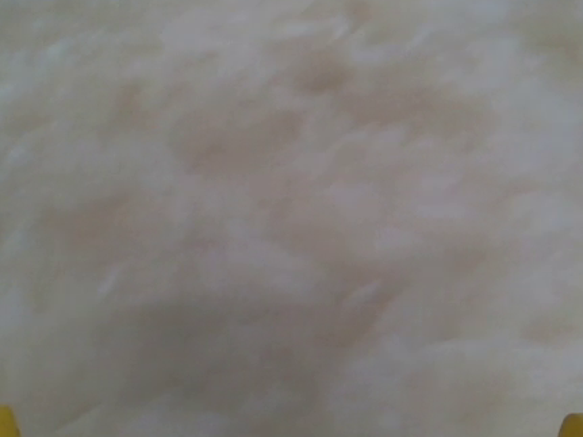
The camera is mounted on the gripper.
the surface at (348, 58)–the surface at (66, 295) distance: 19.8 centimetres.
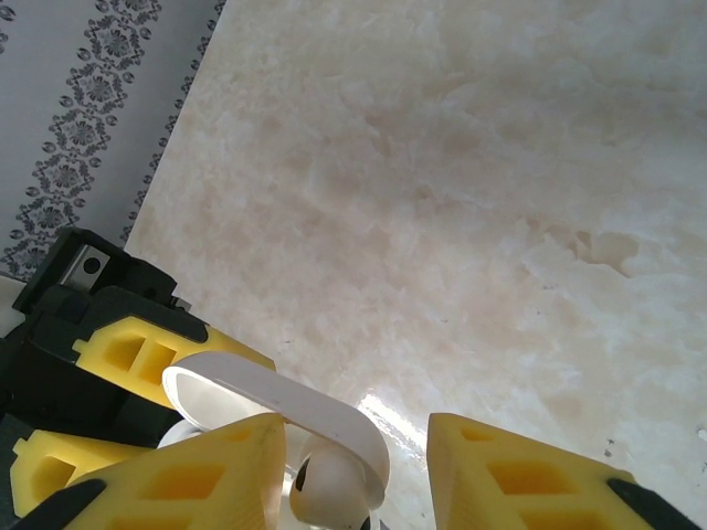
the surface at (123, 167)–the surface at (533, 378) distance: 58.6 centimetres.
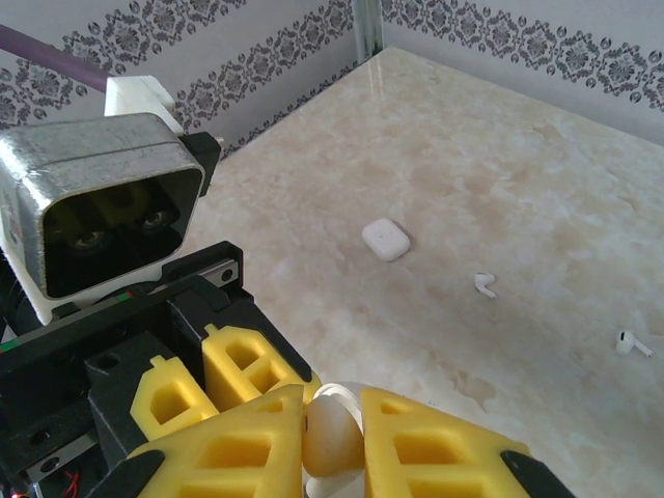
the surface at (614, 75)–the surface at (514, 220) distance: 25.0 centimetres.
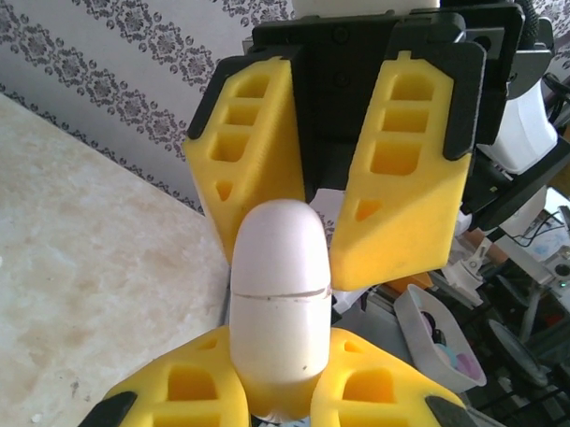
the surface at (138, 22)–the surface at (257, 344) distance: 67.3 centimetres.
